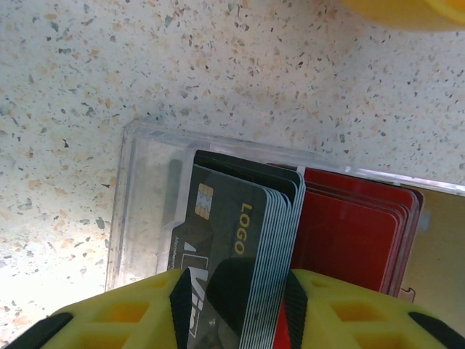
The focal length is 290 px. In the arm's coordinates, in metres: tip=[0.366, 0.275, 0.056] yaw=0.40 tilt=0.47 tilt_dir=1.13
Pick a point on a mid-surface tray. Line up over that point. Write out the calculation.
Mid-surface tray: pixel (145, 196)
Going straight down, the gripper lands at: (237, 283)
Error right in the image ≈ -0.025 m
Error up in the image ≈ 0.023 m
Image right, in the arm's axes = (cos(yaw), sin(yaw)) = (cos(0.40), sin(0.40)) = (0.921, 0.389)
Image up, in the arm's axes = (-sin(yaw), cos(yaw)) = (-0.389, 0.921)
Move = error right × image right + error up × image up = -0.025 × (0.921, 0.389) + 0.023 × (-0.389, 0.921) = (-0.032, 0.011) m
Target = tip + move = (0.366, 0.275) + (-0.032, 0.011) = (0.334, 0.286) m
Distance to move = √((-0.032)² + 0.011²) = 0.034 m
Lined up before moving (within 0.02 m)? 0.034 ≥ 0.02, so no
